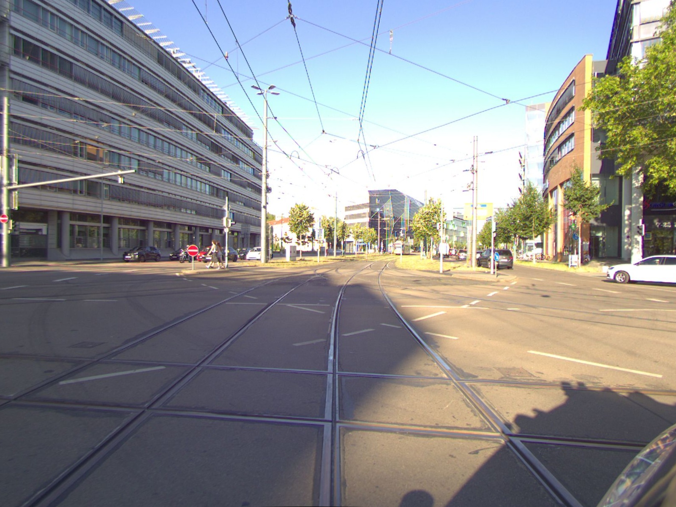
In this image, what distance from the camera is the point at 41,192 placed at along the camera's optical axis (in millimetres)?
32987

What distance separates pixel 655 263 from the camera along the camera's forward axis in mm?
20850

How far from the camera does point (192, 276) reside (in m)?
20.1

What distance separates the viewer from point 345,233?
66922 mm

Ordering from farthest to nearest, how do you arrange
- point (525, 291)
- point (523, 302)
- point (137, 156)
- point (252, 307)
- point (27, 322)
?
1. point (137, 156)
2. point (525, 291)
3. point (523, 302)
4. point (252, 307)
5. point (27, 322)

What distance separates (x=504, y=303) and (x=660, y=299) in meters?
5.44

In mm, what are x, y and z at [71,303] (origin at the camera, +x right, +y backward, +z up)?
(-6767, -10266, -1222)

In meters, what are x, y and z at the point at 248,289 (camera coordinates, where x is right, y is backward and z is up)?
(-3.16, -14.57, -1.22)

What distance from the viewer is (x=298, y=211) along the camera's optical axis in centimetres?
4373

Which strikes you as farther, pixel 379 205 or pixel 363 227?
pixel 363 227

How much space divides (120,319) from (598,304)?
39.1 ft

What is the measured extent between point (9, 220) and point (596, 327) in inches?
1369

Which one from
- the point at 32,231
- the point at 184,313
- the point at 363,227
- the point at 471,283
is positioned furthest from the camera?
the point at 363,227

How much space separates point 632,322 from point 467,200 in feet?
163

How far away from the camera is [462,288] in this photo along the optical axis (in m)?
15.5

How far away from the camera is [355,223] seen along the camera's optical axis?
7810 centimetres

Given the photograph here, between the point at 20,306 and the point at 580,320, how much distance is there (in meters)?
12.7

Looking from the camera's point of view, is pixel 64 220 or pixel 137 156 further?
pixel 137 156

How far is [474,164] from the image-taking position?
32606 millimetres

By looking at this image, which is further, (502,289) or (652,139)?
(652,139)

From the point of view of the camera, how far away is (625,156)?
28.8 m

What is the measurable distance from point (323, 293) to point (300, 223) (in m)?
31.2

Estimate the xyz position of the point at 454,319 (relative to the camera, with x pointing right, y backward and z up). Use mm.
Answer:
(2456, -9047, -1333)
